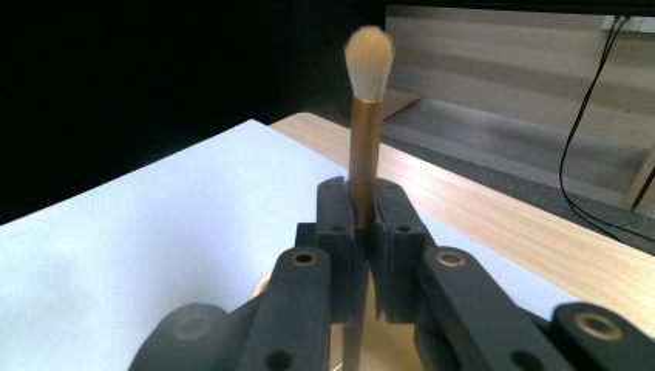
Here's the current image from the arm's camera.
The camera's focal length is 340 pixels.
(1) How much farther from the camera is the point at column 45, row 190 than the upright makeup brush near column 366, row 116?
Solution: 56.7 cm
(2) Check which of the point at column 246, row 163 and the point at column 467, row 70 is farther from the camera.
Solution: the point at column 467, row 70
(3) What's the depth of the point at column 271, row 96 in this frame?
Solution: 91.3 cm
(4) which one closer to camera, the point at column 319, row 164 or the point at column 487, row 70?
Solution: the point at column 319, row 164
(5) Could you estimate how far the point at column 39, row 243 is from the camera?
Solution: 35.9 cm
